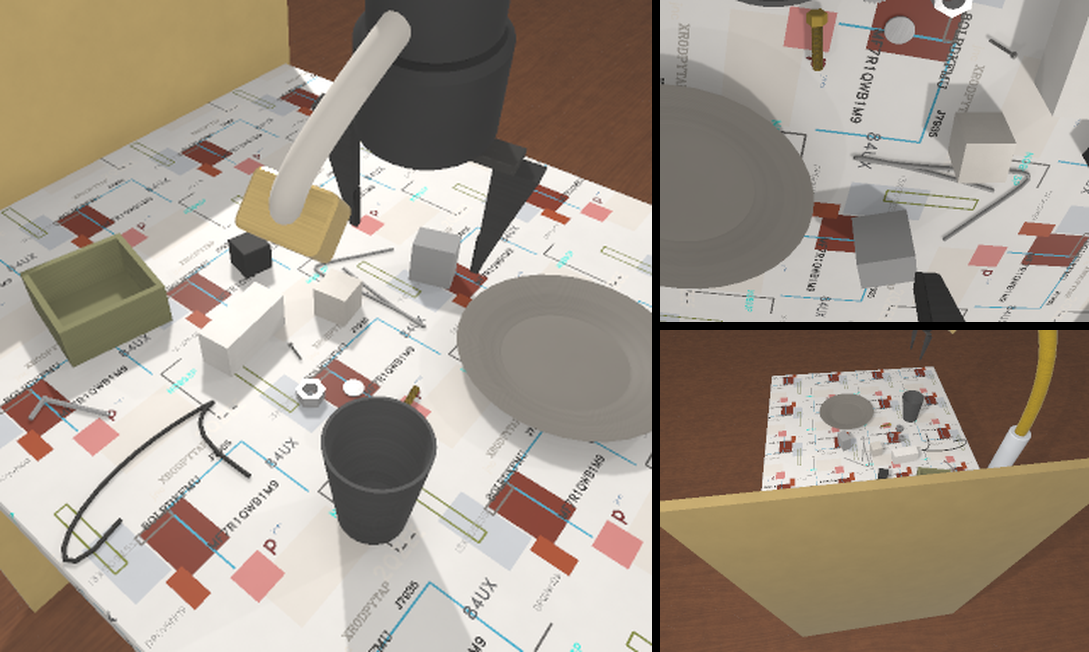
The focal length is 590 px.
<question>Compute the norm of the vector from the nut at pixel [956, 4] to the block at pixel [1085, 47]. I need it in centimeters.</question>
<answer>9.3 centimetres.</answer>
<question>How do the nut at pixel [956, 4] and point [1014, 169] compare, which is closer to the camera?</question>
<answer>The nut at pixel [956, 4].</answer>
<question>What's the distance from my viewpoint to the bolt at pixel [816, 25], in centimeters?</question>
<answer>38.7 centimetres.</answer>
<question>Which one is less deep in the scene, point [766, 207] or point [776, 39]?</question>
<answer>Point [776, 39].</answer>
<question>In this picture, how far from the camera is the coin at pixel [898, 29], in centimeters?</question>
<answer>40.8 centimetres.</answer>
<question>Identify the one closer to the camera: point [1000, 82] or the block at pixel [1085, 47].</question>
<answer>The block at pixel [1085, 47].</answer>
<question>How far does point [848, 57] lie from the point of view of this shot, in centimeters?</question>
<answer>42.1 centimetres.</answer>
